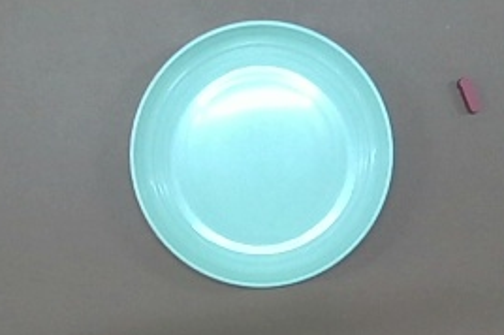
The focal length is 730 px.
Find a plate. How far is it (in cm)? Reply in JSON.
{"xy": [262, 142], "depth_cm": 56.3}
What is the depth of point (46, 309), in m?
0.586
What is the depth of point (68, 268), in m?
0.581
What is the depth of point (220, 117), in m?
0.559
